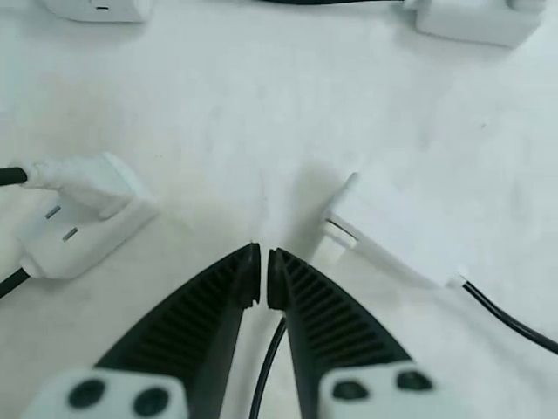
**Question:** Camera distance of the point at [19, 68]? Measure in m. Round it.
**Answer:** Roughly 0.19 m from the viewpoint.

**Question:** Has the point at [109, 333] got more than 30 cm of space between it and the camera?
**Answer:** no

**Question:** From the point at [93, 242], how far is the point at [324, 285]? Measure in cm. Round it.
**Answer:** I'd say 11 cm.

